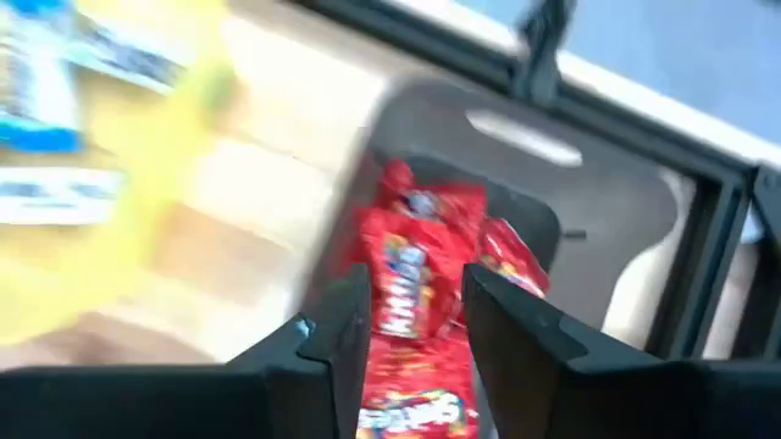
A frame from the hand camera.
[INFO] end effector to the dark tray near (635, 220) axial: 13.9 cm.
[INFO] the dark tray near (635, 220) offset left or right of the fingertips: 14.7 cm right.
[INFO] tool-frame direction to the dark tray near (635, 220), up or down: Down.
